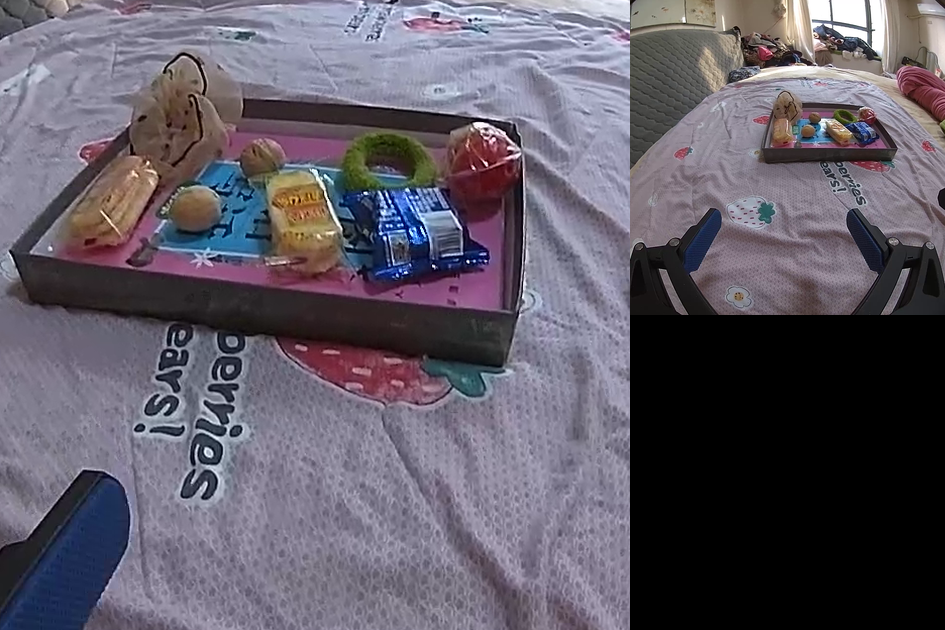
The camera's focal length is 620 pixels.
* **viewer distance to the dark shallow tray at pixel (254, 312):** 32.7 cm
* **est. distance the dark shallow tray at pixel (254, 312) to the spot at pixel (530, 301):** 15.6 cm
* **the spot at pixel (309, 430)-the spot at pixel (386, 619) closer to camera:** The spot at pixel (386, 619)
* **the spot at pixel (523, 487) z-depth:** 24.2 cm
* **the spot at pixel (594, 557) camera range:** 21.1 cm
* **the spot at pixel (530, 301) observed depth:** 34.1 cm
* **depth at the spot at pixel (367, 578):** 21.4 cm
